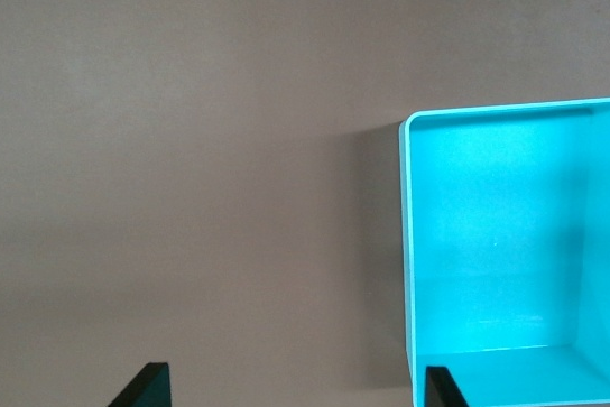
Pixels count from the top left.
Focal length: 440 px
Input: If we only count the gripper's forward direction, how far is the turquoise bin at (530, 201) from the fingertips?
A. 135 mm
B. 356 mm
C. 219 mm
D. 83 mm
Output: B. 356 mm
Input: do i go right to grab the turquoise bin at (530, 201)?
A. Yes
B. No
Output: A. Yes
